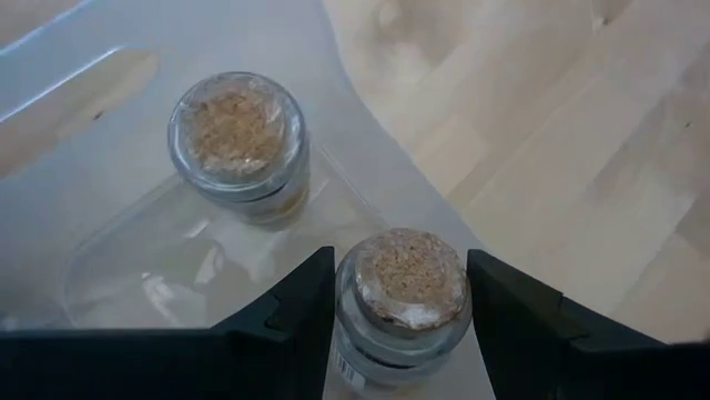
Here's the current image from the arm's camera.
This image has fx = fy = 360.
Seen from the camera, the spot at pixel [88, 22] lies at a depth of 16.0 centimetres.
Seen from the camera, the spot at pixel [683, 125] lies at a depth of 19.1 centimetres.
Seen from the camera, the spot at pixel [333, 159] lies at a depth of 16.7 centimetres.
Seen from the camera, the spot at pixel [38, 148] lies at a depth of 15.2 centimetres.
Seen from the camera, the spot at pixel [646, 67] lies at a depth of 19.2 centimetres.
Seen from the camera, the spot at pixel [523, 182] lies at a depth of 17.6 centimetres.
